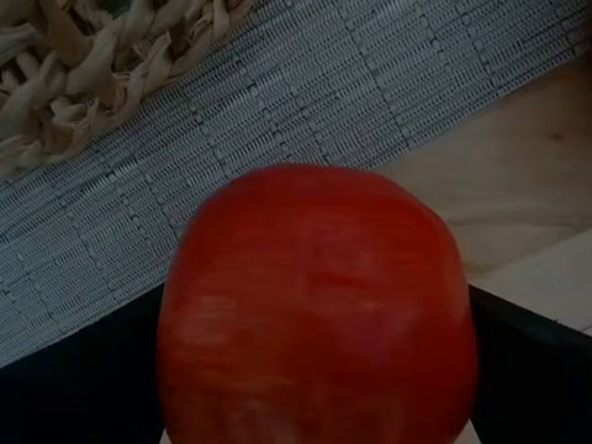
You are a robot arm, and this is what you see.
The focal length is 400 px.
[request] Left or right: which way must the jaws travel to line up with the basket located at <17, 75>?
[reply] Left
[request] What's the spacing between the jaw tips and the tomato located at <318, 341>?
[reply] 41 millimeters
